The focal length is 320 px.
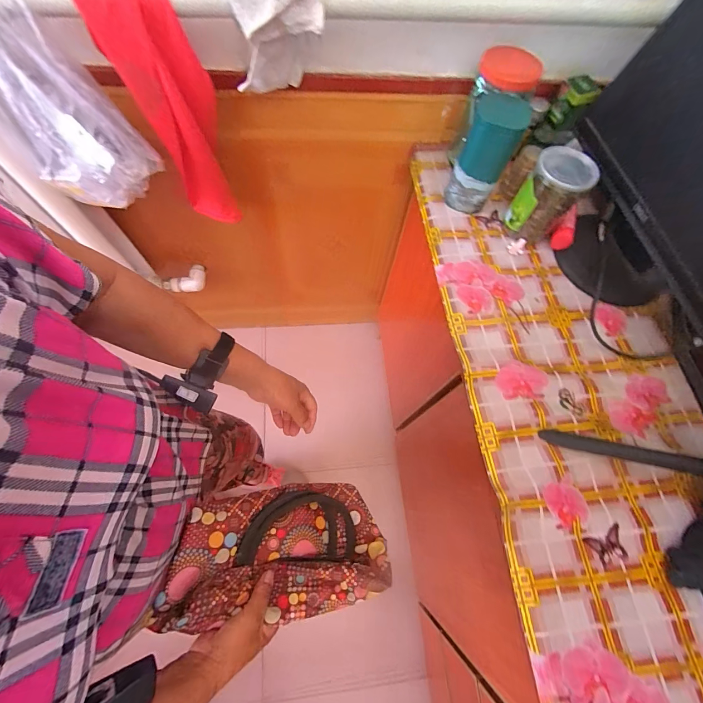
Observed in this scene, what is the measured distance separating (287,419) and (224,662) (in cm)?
29.4

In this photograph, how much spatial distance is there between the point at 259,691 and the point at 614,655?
1.010 meters

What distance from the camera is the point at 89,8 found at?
400mm

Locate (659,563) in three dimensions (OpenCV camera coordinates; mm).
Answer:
(372, 256, 389)

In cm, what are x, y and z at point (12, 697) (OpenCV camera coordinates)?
(-16.6, 16.9, 15.7)

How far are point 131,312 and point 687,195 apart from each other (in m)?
0.908

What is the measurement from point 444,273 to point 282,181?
44.6 cm

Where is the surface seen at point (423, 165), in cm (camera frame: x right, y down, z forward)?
(14.6, -37.6, 65.0)

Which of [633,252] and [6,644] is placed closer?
[6,644]

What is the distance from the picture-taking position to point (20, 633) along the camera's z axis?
160 millimetres

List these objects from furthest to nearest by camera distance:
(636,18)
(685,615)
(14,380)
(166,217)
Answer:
(166,217)
(636,18)
(685,615)
(14,380)

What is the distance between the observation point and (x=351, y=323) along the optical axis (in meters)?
1.424

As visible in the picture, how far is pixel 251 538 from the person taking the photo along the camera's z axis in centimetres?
44.9

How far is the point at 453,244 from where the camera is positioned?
571 mm

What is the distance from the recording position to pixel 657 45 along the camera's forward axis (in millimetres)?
465

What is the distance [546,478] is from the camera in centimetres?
41.3

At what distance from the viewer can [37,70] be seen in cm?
43.9

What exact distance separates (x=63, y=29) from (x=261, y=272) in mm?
613

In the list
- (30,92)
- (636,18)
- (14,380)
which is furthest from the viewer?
(636,18)

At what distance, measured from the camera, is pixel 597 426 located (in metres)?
0.446

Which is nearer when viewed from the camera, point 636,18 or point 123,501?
point 123,501

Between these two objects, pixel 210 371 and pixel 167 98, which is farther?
pixel 167 98

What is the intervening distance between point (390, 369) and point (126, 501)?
116.8cm
